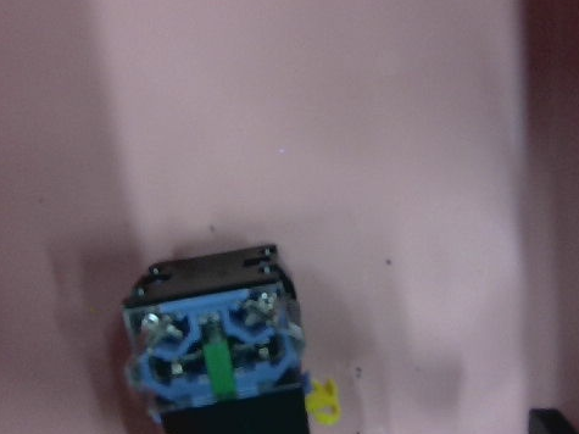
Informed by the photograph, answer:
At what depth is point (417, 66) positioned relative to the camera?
13.6cm

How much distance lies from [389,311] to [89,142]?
0.09 meters

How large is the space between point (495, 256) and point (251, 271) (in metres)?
0.07

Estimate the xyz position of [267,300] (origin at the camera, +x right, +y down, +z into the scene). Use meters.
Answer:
(-0.005, 0.018, 0.122)

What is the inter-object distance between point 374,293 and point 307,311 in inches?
0.73

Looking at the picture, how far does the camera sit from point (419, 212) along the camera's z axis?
0.14m

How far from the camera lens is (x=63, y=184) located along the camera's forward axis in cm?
13.8

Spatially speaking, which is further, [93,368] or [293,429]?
[93,368]

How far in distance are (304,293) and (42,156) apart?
0.234 ft

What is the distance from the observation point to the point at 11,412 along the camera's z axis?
15.1cm

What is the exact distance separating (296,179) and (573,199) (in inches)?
2.91

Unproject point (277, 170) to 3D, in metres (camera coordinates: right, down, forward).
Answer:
(-0.003, -0.012, 0.140)

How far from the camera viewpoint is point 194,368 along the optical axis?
0.12 m

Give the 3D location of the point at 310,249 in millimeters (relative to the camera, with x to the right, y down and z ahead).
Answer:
(5, 8, 146)

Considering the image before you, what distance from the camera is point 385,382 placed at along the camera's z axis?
0.16 m

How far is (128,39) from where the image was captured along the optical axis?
0.431 feet

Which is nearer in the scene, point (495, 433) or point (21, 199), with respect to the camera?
point (21, 199)

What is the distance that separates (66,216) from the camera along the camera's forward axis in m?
0.14

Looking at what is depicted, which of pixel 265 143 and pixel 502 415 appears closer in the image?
pixel 265 143

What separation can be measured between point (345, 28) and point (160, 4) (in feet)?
0.14

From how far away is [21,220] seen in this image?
140mm
